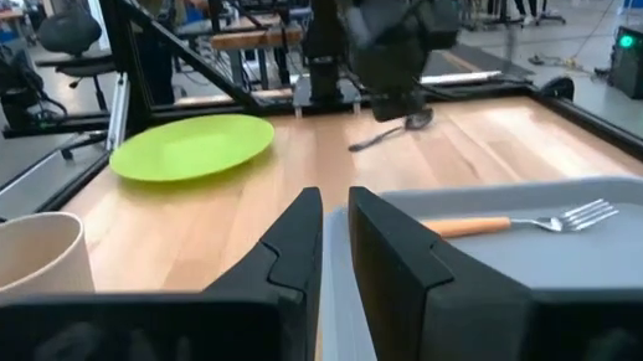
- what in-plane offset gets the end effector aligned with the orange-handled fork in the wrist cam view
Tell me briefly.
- Correction is 0.276 m to the right and 0.149 m down.
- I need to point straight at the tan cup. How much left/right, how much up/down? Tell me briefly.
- The offset is 0.196 m to the left and 0.115 m down.
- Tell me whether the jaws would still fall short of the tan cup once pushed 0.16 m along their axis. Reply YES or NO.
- NO.
